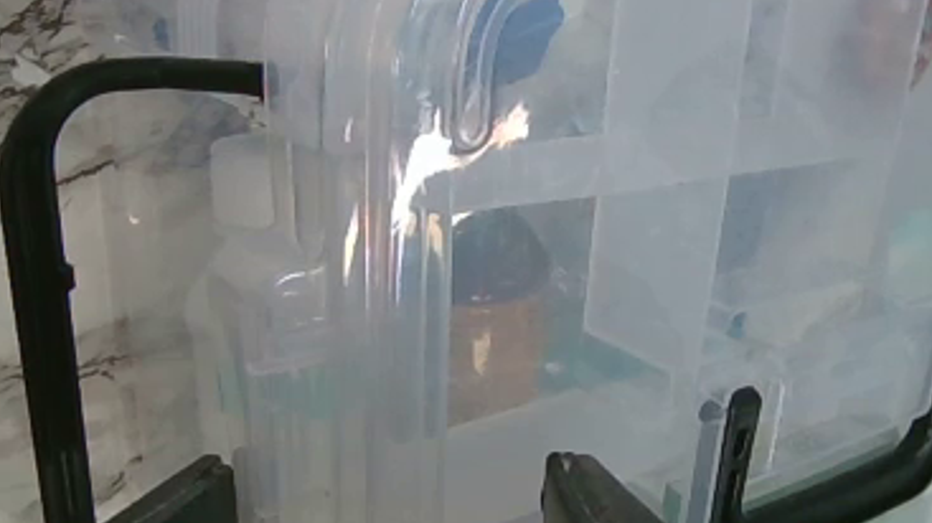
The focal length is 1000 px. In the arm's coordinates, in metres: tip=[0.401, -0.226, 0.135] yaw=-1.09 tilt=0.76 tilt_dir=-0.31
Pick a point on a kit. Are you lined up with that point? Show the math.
Kit: pixel (707, 110)
Spot straight below the gripper: (387, 474)
Gap right in the picture ≈ 0.043 m
Gap up in the picture ≈ 0.053 m
Picture right, in the arm's axes = (cos(yaw), sin(yaw)) = (cos(-1.09), sin(-1.09)) = (0.462, -0.887)
Picture up, in the arm's axes = (-sin(yaw), cos(yaw)) = (0.887, 0.462)
Move = gap right × picture right + gap up × picture up = 0.043 × (0.462, -0.887) + 0.053 × (0.887, 0.462) = (0.067, -0.014) m
Target = tip + move = (0.401, -0.226) + (0.067, -0.014) = (0.468, -0.240) m
Distance to move = √(0.067² + (-0.014)²) = 0.068 m
Lined up (within 0.02 m)? 0.068 ≥ 0.02, so no
